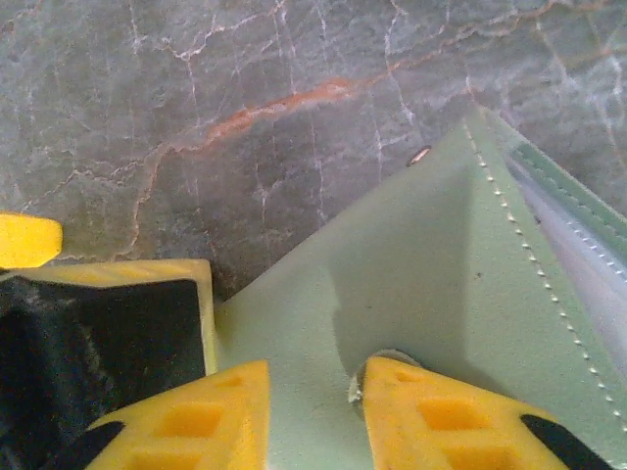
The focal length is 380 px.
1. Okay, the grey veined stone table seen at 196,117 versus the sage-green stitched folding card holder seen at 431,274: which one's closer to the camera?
sage-green stitched folding card holder
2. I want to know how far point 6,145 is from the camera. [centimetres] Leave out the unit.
18.6
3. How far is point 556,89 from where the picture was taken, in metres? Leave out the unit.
0.084
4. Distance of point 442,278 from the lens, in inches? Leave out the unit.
3.5
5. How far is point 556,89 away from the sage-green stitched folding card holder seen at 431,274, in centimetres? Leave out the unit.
5.0
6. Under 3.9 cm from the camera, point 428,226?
nope
